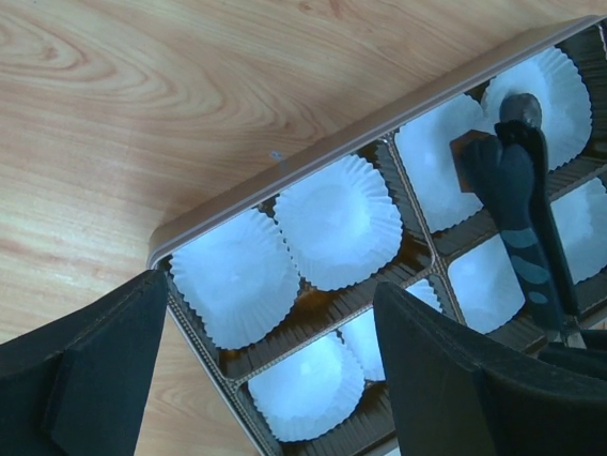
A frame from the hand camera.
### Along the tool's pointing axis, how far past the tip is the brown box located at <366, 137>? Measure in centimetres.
12.8 centimetres in the pointing direction.

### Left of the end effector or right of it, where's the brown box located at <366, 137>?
For the brown box located at <366, 137>, it's right.

